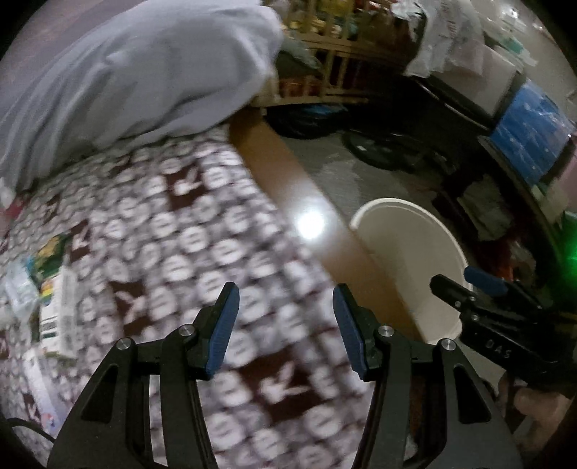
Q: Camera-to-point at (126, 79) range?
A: 0.153 m.
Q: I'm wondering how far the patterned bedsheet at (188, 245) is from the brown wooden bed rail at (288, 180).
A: 0.131 m.
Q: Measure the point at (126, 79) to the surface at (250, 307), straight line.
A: 0.274 m.
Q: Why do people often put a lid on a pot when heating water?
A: A lid keeps the heat in, so the water boils sooner.
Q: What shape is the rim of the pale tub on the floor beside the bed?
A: The rim of the tub is round.
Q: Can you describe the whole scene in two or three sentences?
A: A bed with a dark and pale patterned cover fills much of the view, with a grey cloth bundle at the top and a few small packets and other items on the left. A wooden edge runs along the bed, and beyond it are a pale tub and assorted household items on the floor. Black gripper fingers reach in from the bottom, and part of a hand is visible at the lower right.
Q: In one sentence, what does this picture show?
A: It shows a bed with a patterned cover, seen from above a pair of black gripper fingers, with a cluttered floor area beside it.
